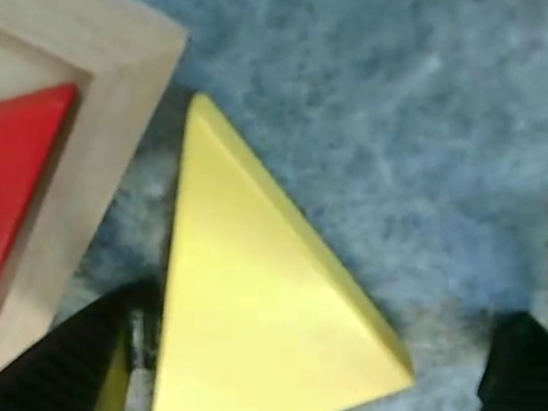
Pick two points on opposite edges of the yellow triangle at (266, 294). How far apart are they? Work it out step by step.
True size ≈ 3.9 cm
Endpoints: (165, 283), (375, 307)
Size in the image = √((375 − 165)² + (307 − 283)²) = 211 px
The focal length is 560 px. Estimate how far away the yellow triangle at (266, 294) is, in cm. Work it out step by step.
Depth = focal length × true size ÷ size in the image = 560 × 3.9 ÷ 211 = 10.4 cm
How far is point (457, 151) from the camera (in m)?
0.09
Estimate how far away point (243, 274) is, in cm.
9.8
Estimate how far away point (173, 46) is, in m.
0.08
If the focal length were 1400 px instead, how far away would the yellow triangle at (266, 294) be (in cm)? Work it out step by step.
Depth = focal length × true size ÷ size in the image = 1400 × 3.9 ÷ 211 = 25.9 cm
